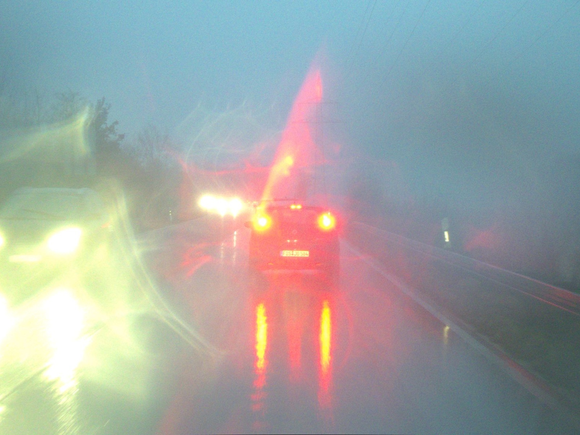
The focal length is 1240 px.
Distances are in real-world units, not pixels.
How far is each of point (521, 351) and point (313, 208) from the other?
363 inches

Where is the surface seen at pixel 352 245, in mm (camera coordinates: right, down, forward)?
(1084, 495, 21659)

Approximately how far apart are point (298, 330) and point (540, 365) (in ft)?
33.7

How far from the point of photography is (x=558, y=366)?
11207 mm

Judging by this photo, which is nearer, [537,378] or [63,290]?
[537,378]

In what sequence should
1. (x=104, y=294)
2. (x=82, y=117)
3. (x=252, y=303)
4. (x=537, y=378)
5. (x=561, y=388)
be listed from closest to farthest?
1. (x=561, y=388)
2. (x=537, y=378)
3. (x=252, y=303)
4. (x=104, y=294)
5. (x=82, y=117)

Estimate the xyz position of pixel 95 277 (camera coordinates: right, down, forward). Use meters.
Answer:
(-3.57, 1.10, 22.85)

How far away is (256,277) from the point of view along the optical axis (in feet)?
70.9

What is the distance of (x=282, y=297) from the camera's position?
21621mm

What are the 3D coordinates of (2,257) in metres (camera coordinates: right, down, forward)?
(-5.21, 0.71, 22.56)

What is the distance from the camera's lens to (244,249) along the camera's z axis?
21579 mm

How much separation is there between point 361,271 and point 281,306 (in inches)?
59.6

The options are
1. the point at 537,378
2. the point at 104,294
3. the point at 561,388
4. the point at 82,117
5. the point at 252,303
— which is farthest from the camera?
the point at 82,117

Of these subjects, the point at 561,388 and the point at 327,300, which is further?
the point at 327,300

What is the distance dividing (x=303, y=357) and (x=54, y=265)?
4.94 m

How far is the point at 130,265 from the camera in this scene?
2305cm

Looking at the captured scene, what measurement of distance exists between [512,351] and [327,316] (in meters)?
8.92

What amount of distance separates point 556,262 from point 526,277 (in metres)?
1.29

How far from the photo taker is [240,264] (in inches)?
856

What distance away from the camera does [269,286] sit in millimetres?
21532

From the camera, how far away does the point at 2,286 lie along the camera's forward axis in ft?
74.6

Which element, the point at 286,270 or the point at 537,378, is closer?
the point at 537,378

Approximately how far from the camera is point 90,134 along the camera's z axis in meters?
46.4
